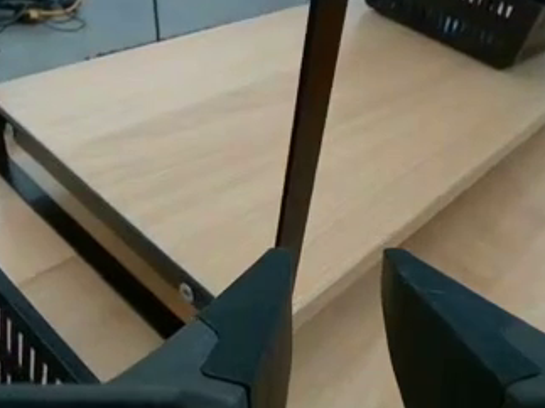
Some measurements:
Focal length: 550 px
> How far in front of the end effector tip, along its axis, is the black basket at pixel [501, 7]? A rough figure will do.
0.27 m
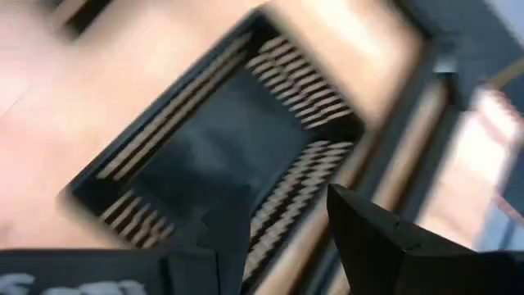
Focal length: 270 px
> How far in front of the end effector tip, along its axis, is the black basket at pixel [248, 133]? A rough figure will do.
0.10 m
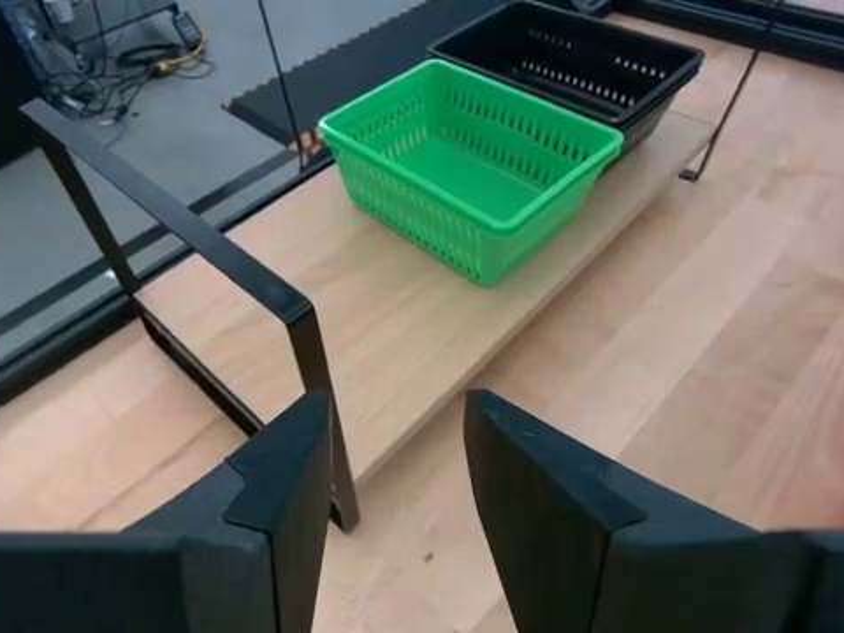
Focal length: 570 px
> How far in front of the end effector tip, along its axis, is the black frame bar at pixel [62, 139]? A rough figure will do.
0.17 m
